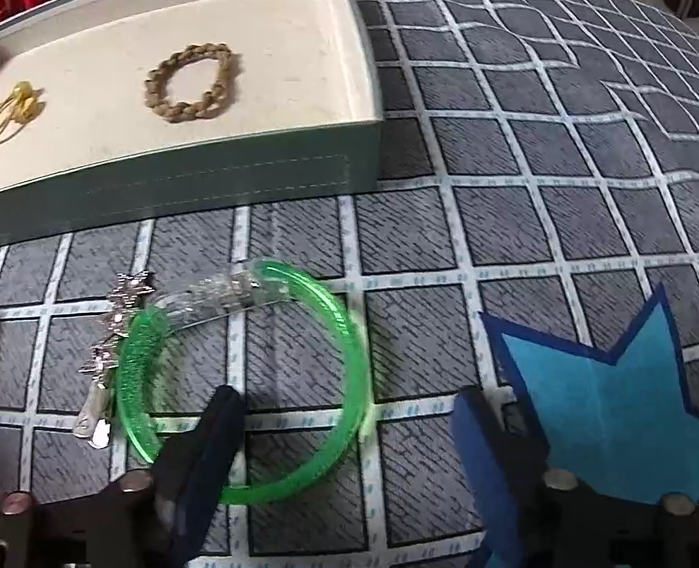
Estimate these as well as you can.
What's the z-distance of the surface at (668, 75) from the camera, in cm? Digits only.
23.3
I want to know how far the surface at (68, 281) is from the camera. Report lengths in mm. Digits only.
144
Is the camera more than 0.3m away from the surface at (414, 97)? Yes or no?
no
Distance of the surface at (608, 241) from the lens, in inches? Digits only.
6.1
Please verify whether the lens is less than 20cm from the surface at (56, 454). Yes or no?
yes
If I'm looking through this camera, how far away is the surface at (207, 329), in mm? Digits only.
136
